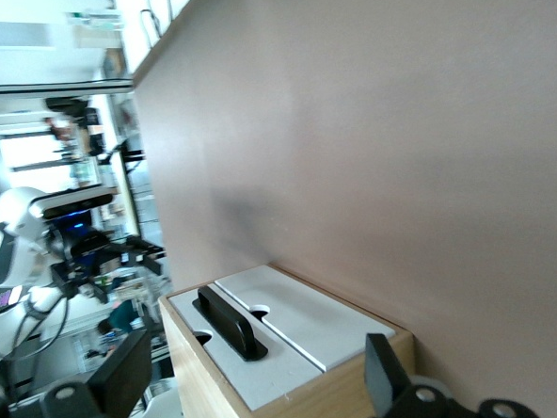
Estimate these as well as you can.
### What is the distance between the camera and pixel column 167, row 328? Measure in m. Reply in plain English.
The distance from the camera to pixel column 167, row 328 is 0.555 meters.

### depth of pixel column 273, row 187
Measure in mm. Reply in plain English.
Pixel column 273, row 187 lies at roughly 605 millimeters from the camera.

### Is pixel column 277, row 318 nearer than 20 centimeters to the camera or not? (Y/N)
N

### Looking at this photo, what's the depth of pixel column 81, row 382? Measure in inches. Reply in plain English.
The distance from the camera to pixel column 81, row 382 is 4.7 inches.

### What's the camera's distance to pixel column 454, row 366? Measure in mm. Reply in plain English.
The distance between the lens and pixel column 454, row 366 is 351 millimeters.

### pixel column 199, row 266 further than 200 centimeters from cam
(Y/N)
N

